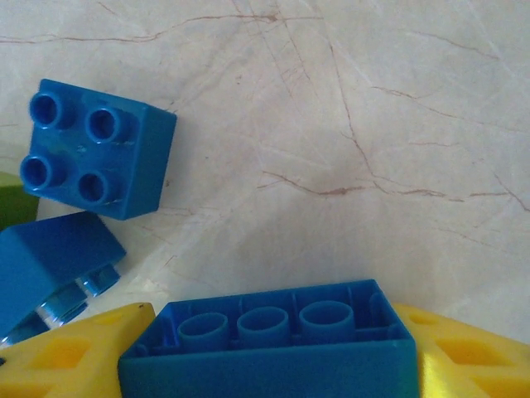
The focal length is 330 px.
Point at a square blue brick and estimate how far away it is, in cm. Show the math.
Pixel: (96, 159)
Opposite edges: (81, 207), (108, 95)
Size in the image = sqrt((108 - 81)**2 + (207 - 95)**2) = 115 px
Actual size ~ 3.0 cm
Distance = focal length * actual size / size in the image = 330 * 3.0 / 115 = 8.6 cm
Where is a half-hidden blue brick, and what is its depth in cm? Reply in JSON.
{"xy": [46, 254], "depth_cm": 8.1}
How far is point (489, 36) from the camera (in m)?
0.086
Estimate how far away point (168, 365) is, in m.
0.066
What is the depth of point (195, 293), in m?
0.106
